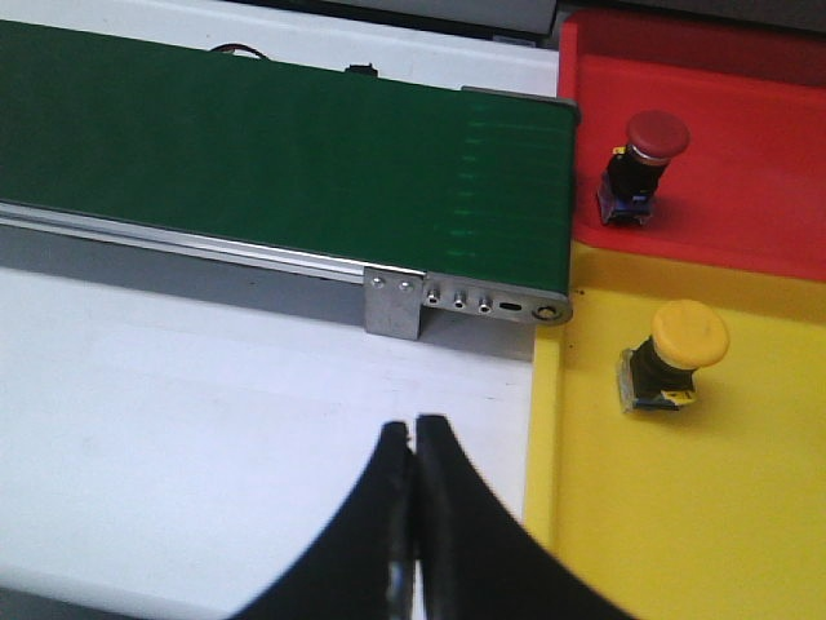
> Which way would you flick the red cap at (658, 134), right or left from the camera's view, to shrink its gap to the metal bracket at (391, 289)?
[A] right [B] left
[B] left
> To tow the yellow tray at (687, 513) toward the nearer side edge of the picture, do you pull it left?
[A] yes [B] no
[B] no
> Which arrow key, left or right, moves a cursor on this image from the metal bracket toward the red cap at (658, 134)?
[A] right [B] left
[A] right
